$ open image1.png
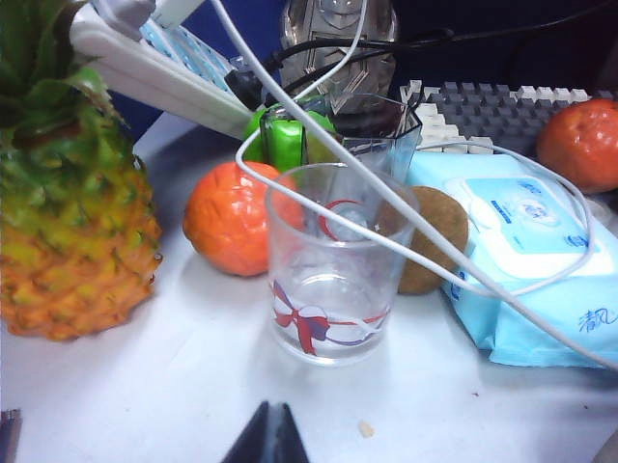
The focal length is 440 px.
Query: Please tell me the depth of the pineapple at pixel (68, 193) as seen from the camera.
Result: About 200 mm.
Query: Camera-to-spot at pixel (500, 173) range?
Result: About 354 mm.
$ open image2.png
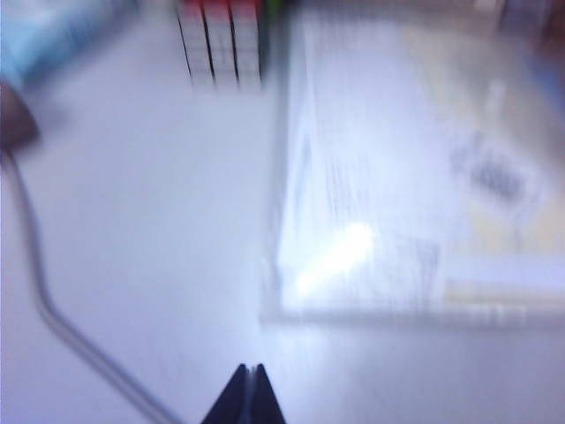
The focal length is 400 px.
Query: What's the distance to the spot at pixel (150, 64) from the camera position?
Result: About 338 mm.
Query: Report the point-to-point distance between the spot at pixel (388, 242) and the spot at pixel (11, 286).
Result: About 190 mm.
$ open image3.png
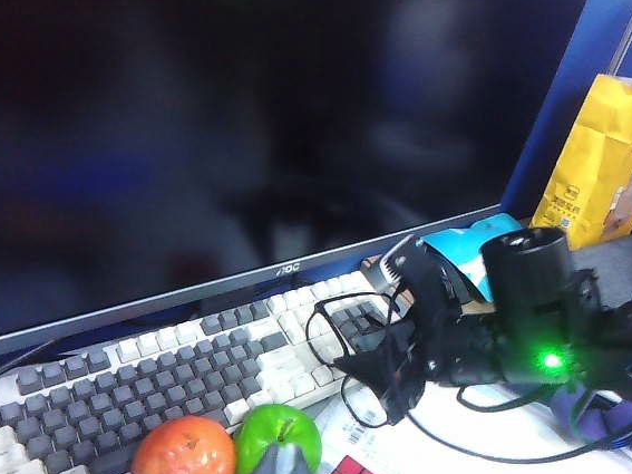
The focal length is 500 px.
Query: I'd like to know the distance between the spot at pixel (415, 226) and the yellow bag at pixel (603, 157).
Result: About 354 mm.
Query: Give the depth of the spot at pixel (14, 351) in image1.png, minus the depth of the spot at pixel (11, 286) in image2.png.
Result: 48 mm.
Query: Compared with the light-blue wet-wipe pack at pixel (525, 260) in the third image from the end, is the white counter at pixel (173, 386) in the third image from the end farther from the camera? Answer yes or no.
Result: No.
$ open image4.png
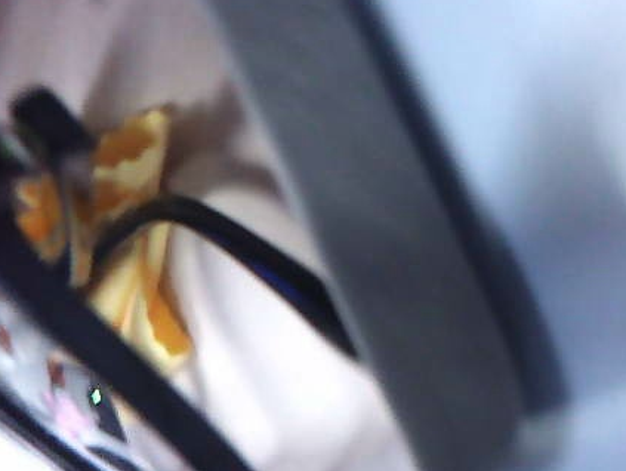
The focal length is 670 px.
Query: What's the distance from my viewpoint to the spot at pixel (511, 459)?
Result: About 69 mm.
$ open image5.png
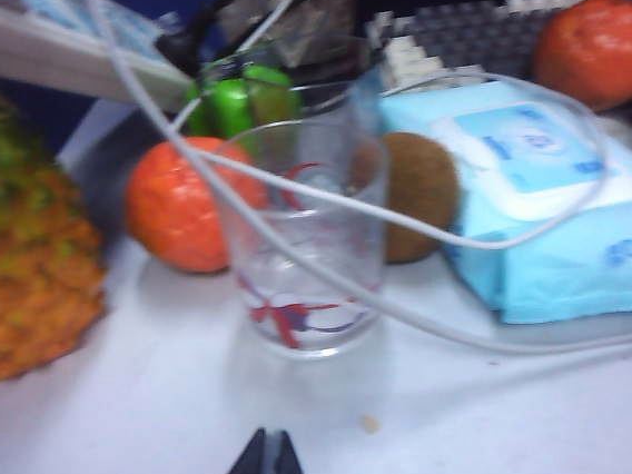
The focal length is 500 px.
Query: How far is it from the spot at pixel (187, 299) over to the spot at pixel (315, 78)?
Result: About 243 mm.
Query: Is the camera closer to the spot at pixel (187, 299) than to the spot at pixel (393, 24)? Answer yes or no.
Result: Yes.
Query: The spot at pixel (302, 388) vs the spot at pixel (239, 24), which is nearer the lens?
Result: The spot at pixel (302, 388).
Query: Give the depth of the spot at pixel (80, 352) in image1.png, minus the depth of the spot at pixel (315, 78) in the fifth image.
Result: -189 mm.
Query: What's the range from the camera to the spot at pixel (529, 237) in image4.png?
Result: About 60 mm.
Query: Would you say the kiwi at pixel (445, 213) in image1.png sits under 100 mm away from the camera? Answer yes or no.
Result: No.
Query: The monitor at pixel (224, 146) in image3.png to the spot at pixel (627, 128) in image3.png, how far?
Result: About 578 mm.
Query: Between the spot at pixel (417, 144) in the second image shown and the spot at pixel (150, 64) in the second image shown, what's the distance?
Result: About 229 mm.
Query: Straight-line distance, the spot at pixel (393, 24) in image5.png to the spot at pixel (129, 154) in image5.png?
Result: About 264 mm.
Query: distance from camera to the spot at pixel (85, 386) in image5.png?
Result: About 247 mm.
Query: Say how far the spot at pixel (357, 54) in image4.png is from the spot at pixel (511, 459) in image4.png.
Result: About 45 mm.
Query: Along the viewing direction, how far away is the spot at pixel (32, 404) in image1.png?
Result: About 224 mm.
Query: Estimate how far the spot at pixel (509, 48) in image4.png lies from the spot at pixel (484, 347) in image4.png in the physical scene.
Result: About 28 mm.
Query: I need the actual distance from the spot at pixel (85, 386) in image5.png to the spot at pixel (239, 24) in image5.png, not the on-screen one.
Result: About 321 mm.
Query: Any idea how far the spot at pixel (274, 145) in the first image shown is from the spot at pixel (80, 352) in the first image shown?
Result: About 189 mm.
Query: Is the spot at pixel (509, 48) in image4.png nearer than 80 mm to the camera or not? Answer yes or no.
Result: Yes.
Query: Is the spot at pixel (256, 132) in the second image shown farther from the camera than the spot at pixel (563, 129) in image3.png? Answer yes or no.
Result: No.
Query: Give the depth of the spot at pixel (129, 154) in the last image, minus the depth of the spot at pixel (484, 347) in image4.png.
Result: 357 mm.
